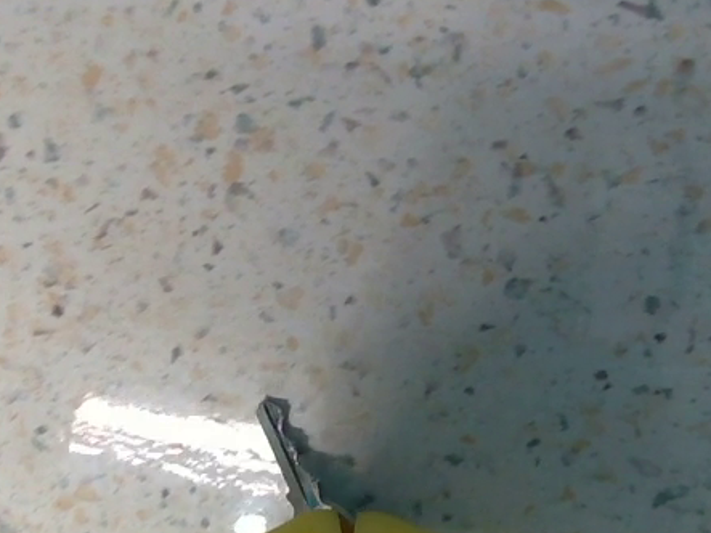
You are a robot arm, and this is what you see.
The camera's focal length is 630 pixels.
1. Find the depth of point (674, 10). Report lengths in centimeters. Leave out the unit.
8.1
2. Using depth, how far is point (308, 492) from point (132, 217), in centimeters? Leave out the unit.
5.1
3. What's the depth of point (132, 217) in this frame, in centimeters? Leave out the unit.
9.8
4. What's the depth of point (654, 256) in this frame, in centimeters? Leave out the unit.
8.4
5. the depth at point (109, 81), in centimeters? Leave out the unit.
9.6
